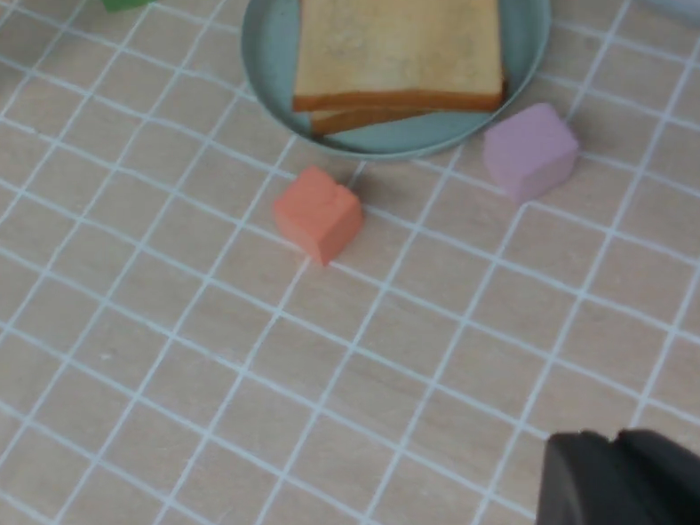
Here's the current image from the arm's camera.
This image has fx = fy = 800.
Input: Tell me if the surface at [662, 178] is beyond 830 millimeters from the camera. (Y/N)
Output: N
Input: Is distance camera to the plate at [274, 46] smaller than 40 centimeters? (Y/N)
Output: N
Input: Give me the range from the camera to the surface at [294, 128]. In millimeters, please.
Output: Looks like 510 millimeters.
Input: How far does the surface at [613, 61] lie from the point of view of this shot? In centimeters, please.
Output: It's about 50.9 centimeters away.
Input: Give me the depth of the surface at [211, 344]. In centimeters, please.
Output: It's about 46.3 centimeters away.
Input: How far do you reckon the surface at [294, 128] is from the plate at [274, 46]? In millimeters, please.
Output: They're about 65 millimeters apart.
